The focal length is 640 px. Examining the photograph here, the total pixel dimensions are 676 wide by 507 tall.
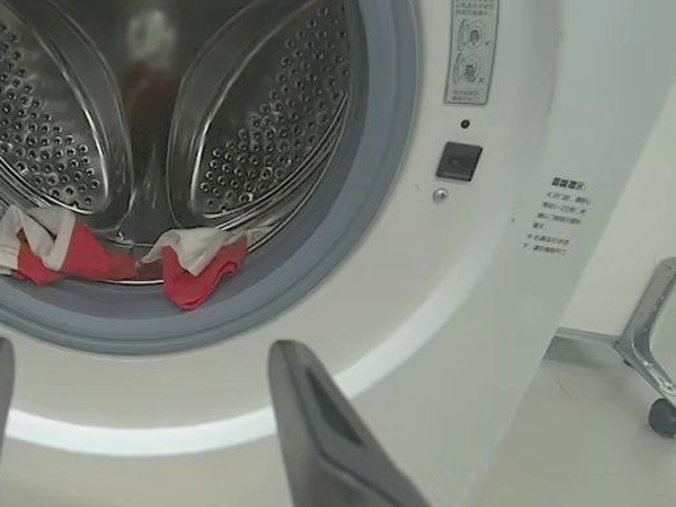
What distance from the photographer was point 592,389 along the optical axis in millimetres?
1242

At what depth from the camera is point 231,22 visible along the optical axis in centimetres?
65.0

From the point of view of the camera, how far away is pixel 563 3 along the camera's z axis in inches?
14.17

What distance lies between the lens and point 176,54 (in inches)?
26.15

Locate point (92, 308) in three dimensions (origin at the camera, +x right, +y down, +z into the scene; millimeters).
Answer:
(-157, 36, 399)

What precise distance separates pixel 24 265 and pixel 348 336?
0.708 feet

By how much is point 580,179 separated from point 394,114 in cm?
10.8

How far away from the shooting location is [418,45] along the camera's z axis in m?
0.368

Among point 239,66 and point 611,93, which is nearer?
point 611,93

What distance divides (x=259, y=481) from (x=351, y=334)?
5.32 inches

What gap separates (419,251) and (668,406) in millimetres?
910

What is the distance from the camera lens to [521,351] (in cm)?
44.9

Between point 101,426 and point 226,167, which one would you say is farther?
point 226,167

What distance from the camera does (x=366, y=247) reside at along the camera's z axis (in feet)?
1.346

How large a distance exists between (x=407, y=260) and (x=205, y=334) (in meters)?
0.133

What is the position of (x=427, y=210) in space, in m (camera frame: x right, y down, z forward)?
(0.049, -0.023, 0.404)

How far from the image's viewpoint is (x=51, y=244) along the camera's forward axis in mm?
425

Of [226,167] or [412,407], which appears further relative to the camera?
[226,167]

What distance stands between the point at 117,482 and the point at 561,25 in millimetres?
393

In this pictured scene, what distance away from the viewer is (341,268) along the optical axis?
0.414m

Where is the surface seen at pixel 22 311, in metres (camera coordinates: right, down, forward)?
(-0.201, 0.038, 0.386)
